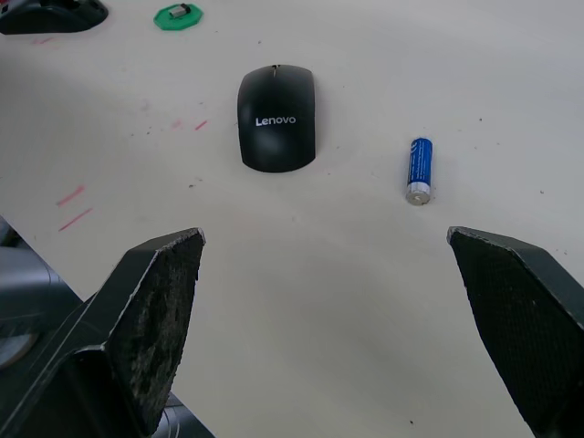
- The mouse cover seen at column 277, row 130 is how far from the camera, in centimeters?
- roughly 23 cm
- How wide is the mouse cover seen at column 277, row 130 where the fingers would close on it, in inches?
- roughly 2 in
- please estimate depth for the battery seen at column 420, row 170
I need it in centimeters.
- roughly 22 cm
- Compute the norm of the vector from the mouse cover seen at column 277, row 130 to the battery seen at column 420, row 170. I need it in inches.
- roughly 4 in
